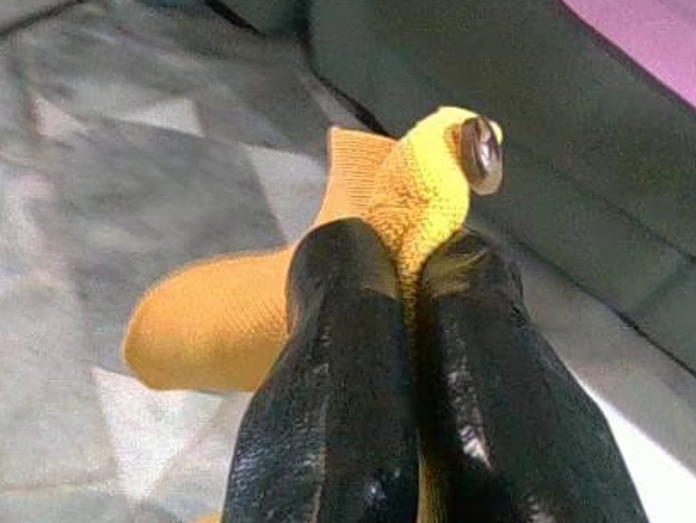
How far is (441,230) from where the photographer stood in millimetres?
90

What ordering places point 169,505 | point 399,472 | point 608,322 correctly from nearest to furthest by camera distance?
point 399,472, point 169,505, point 608,322

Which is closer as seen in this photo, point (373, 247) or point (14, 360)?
point (373, 247)

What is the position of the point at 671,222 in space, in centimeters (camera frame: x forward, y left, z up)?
(83.0, -39.2, 4.7)

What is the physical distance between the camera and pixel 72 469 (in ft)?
2.594

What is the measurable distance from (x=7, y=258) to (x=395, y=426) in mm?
982

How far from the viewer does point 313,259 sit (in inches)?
3.33

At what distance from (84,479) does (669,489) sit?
0.725m

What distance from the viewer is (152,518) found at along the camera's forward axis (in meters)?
0.776

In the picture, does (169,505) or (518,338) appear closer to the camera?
(518,338)

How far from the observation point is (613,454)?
0.206 feet

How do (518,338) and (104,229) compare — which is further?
(104,229)

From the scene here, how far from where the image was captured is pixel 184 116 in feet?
3.800

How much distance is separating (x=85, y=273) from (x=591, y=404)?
948 mm

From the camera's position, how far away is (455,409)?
64 millimetres

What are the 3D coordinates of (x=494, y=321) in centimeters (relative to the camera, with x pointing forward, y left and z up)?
(7.0, -1.5, -0.6)

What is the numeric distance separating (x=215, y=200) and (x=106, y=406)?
0.355m

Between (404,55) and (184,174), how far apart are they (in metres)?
0.385

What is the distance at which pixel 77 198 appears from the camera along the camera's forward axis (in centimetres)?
100.6

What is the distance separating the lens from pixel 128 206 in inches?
39.96

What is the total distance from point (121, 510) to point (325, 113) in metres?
0.738

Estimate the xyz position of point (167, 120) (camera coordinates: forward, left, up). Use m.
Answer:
(1.144, 0.303, 0.236)

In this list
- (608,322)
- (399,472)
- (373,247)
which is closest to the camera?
(399,472)
